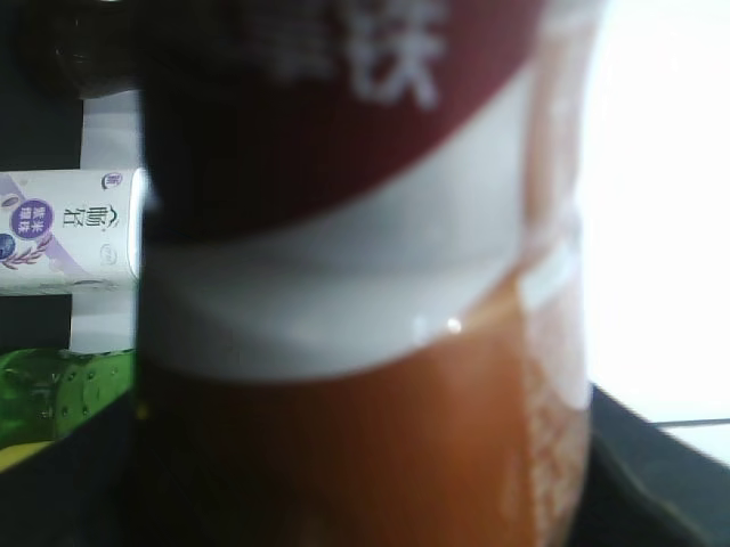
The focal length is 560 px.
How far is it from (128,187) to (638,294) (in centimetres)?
38.3

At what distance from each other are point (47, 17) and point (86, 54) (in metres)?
0.028

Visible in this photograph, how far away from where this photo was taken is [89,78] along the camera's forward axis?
32.1 cm

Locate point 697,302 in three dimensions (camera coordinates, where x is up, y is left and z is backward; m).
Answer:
(-0.040, -0.263, -0.450)

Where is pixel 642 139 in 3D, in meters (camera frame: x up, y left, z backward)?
(0.092, -0.223, -0.456)

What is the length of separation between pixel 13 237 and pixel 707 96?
0.498 m

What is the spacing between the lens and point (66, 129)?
34.3 cm

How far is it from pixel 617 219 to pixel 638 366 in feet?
0.387

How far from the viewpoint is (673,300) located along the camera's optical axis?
450 millimetres

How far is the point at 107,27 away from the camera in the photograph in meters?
0.313

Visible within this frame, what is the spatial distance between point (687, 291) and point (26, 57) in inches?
19.10

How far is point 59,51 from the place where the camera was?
1.021 feet

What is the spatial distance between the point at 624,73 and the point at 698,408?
27.2 centimetres

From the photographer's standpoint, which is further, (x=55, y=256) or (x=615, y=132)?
(x=615, y=132)

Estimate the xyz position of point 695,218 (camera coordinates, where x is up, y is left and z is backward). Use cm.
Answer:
(2.8, -26.4, -45.6)

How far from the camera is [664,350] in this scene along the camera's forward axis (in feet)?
1.460

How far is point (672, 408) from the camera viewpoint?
43.9 centimetres

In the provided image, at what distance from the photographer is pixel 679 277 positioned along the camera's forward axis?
0.452m

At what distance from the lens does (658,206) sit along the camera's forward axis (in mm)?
458

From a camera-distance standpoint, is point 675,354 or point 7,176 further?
point 675,354
